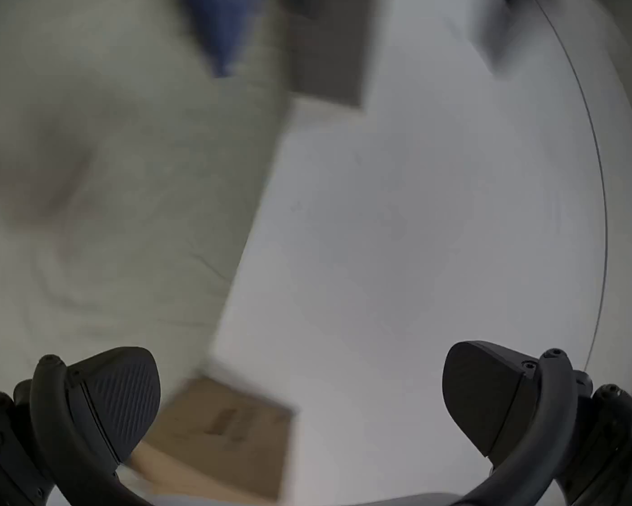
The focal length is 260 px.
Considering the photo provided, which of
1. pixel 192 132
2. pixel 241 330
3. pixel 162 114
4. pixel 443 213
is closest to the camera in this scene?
pixel 162 114

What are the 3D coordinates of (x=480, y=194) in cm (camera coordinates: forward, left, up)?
(127.1, -96.1, 30.7)

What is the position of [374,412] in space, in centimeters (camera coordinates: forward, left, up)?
(109.2, -28.6, -78.4)

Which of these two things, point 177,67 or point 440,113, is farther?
point 440,113

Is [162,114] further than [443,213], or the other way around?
[443,213]

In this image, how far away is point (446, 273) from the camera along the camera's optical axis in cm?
121.0

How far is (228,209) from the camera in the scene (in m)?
0.83

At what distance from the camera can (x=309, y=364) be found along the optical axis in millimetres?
1115

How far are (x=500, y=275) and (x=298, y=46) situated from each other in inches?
59.60

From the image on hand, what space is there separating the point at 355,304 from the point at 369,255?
9.33 inches

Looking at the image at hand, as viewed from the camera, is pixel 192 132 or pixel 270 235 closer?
pixel 192 132

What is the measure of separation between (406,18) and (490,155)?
1084 millimetres

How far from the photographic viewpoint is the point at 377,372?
1.13 metres

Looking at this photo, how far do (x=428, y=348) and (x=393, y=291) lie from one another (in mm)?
352

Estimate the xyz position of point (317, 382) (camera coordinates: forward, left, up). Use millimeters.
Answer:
(1104, -12, -601)

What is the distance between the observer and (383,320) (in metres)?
1.17

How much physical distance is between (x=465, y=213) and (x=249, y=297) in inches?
47.13

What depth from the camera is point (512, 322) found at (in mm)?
1193

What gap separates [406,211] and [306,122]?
0.71 metres

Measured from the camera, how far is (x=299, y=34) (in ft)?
2.24

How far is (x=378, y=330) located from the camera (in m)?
1.16

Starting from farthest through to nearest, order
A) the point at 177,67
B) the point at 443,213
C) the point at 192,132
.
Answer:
the point at 443,213 → the point at 192,132 → the point at 177,67

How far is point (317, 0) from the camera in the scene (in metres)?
0.53
